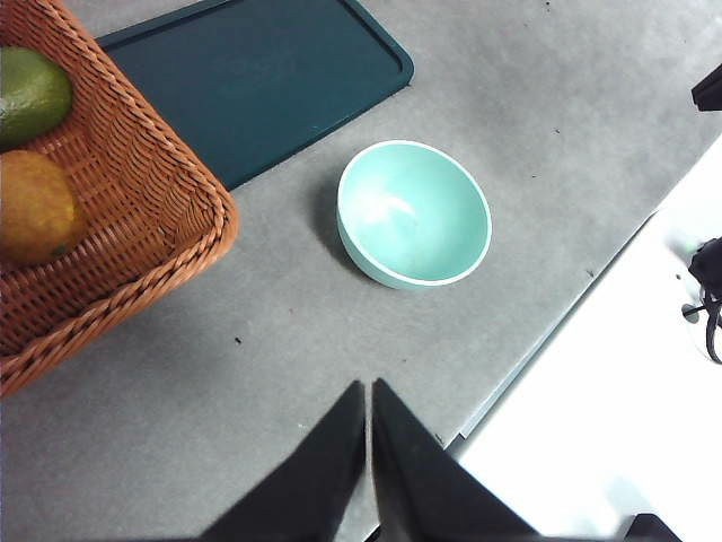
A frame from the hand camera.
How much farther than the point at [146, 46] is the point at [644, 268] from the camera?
Subtracting the depth of the point at [146, 46] from that of the point at [644, 268] gives 7.2 cm.
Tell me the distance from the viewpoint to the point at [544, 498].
Judging by eye, the point at [544, 498] is 37.4 cm from the camera.
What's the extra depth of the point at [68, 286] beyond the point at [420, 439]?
The depth of the point at [68, 286] exceeds that of the point at [420, 439] by 23.8 cm.
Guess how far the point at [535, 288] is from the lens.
Relative to the camera, the point at [535, 288] sits at a depth of 44.9 cm.
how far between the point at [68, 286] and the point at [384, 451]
Measured point to point, the point at [68, 286] and the point at [384, 451] are 30.5 cm apart.
